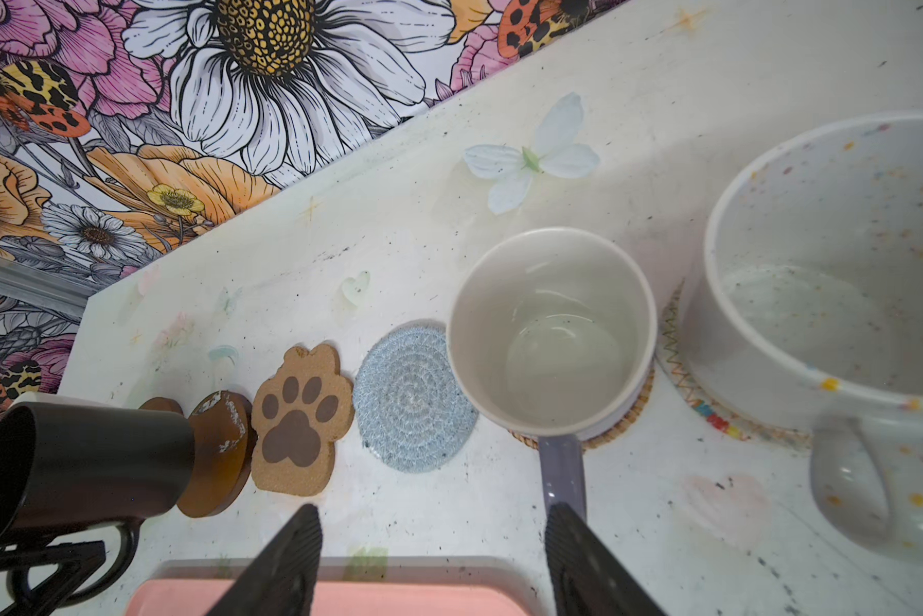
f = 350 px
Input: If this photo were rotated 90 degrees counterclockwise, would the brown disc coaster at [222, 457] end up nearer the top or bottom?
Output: Bottom.
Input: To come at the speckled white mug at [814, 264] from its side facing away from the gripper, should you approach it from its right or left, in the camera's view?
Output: Right.
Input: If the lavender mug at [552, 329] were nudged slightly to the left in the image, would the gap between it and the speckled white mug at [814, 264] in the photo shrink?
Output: No.
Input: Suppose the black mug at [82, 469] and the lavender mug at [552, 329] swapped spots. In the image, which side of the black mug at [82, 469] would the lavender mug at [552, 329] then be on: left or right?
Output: Left.
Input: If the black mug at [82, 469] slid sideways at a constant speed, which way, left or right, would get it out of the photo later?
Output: Right.
